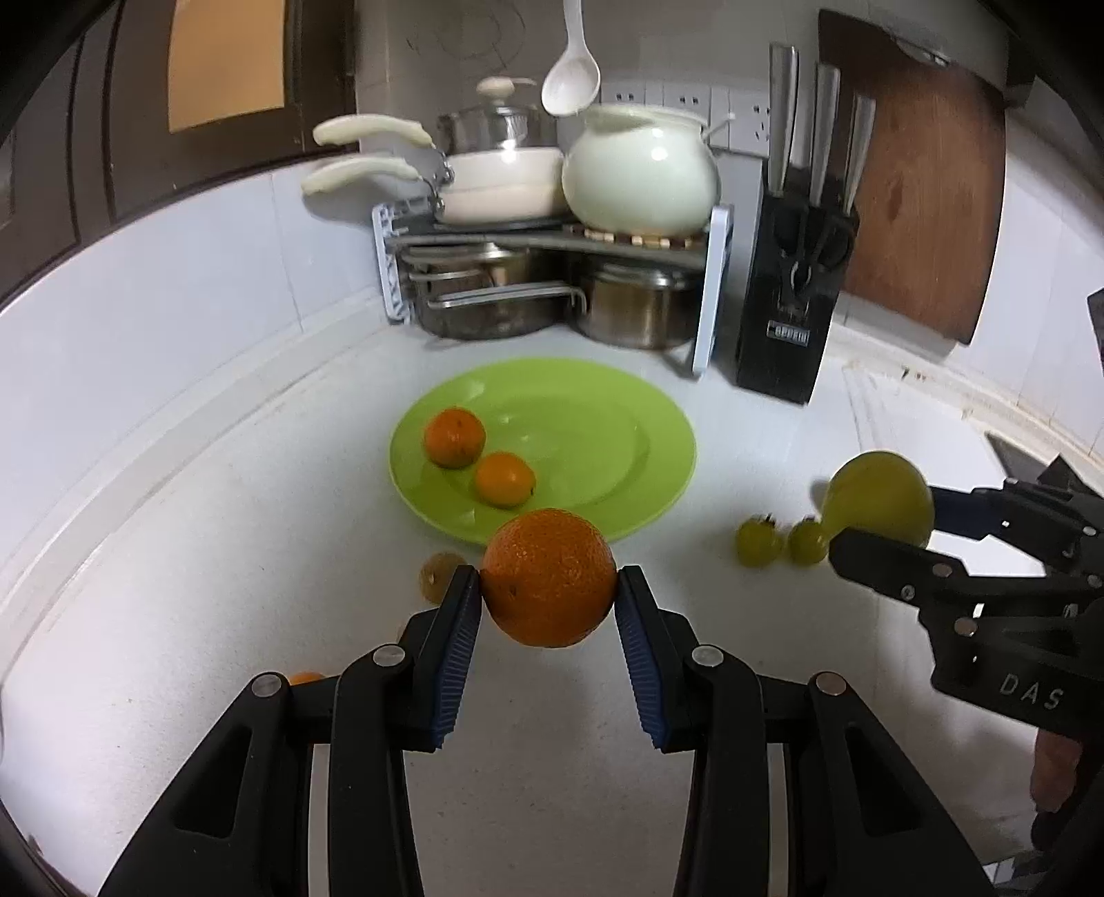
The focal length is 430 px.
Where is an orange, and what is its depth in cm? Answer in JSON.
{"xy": [550, 571], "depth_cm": 10.8}
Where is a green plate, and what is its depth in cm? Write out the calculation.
Position in the image: (607, 446)
Edge pixels: (389, 454), (695, 446)
Size in pixels = sqrt((695 - 389)**2 + (454 - 446)**2) = 306 px
Actual size ~ 21.7 cm
Depth = focal length * actual size / size in pixels = 430 * 21.7 / 306 = 30.5 cm
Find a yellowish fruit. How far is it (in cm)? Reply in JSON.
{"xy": [875, 493], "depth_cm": 11.6}
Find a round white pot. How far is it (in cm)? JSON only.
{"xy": [642, 170], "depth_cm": 28.8}
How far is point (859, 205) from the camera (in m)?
0.32
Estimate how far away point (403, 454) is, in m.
0.29
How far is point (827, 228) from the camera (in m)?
0.24
